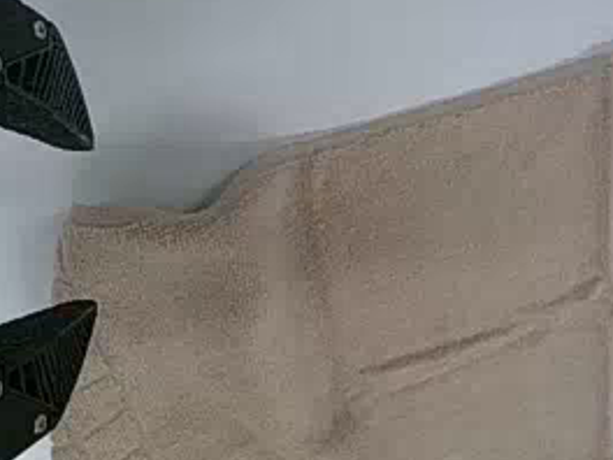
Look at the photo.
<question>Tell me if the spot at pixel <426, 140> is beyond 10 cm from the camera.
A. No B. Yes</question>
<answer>B</answer>
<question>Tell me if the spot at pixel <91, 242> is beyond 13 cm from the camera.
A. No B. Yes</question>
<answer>B</answer>
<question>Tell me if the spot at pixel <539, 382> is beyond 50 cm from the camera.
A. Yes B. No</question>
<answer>B</answer>
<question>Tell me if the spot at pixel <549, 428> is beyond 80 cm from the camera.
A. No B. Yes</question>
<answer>A</answer>
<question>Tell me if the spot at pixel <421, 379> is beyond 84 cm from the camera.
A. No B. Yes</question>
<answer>A</answer>
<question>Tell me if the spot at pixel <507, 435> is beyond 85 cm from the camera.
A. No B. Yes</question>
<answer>A</answer>
